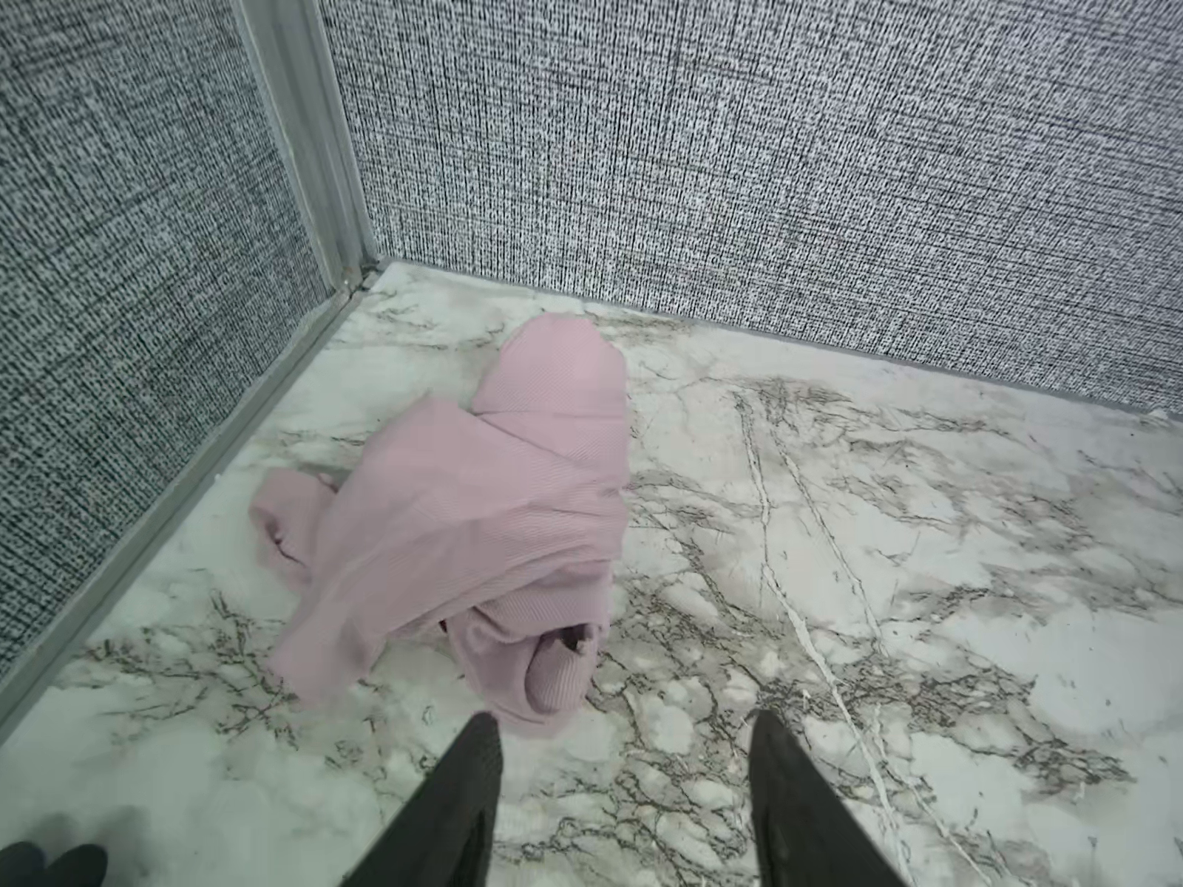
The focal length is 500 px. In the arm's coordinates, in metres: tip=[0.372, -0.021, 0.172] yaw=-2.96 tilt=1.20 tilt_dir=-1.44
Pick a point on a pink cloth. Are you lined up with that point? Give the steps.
Pink cloth: at (469, 528)
Going straight down, the gripper lands at: (563, 849)
Gap right in the image ≈ -0.055 m
Gap up in the image ≈ 0.108 m
Image right, in the arm's axes = (cos(yaw), sin(yaw)) = (cos(-2.96), sin(-2.96)) = (-0.984, -0.181)
Image up, in the arm's axes = (-sin(yaw), cos(yaw)) = (0.181, -0.984)
Move = gap right · image right + gap up · image up = -0.055 · (-0.984, -0.181) + 0.108 · (0.181, -0.984) = (0.074, -0.096) m
New position = tip + move = (0.372, -0.021) + (0.074, -0.096) = (0.446, -0.117) m
Length of the move = √(0.074² + (-0.096)²) = 0.121 m
Lined up (within 0.02 m)? 0.121 ≥ 0.02, so no
